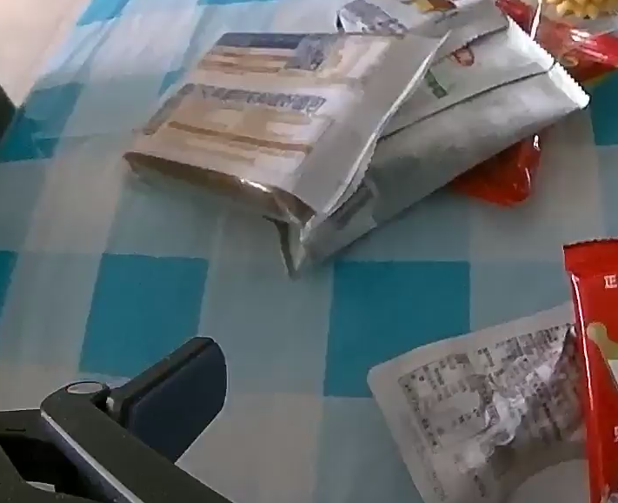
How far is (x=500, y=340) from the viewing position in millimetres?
228

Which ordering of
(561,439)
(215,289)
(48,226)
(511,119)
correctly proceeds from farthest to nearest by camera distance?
(48,226) > (215,289) > (511,119) > (561,439)

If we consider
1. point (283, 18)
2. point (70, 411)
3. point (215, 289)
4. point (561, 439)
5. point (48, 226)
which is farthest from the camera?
point (283, 18)

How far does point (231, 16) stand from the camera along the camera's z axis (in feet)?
1.19

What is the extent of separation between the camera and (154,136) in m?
0.29

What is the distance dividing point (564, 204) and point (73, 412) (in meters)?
0.22

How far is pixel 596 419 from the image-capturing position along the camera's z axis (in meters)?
0.20

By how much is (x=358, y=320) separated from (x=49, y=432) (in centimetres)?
17.5

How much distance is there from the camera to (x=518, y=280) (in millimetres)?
246

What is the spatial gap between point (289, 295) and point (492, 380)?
0.09 metres

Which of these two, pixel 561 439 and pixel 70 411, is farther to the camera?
pixel 561 439

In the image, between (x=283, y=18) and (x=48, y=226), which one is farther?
(x=283, y=18)

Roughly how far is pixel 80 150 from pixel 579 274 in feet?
0.85

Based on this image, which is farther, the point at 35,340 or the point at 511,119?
the point at 35,340

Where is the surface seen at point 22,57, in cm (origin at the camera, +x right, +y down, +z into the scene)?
(-45.7, -28.5, 91.3)

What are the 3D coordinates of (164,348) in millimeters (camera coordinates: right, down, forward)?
(-62, 41, 271)

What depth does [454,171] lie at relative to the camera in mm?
252

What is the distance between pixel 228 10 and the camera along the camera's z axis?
36.7cm

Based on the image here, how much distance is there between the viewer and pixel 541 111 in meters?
0.24

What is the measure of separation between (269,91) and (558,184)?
130 mm

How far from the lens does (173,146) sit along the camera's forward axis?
0.917 feet

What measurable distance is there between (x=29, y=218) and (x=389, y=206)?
19.4 centimetres

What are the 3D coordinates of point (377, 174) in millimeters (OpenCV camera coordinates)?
(26, -30, 251)
